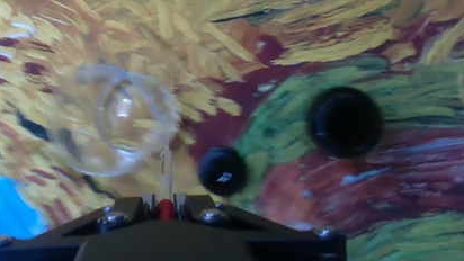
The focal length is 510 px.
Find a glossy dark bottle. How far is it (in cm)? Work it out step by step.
Location: (345, 114)
Endpoints: (308, 122), (381, 122)
Size in the image = 381 − 308 = 73 px
Physical size ≈ 5.1 cm
Distance = focal length × physical size / size in the image = 510 × 5.1 / 73 = 35.6 cm
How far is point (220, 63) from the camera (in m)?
0.479
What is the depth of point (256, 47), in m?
0.473
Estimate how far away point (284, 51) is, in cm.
46.8
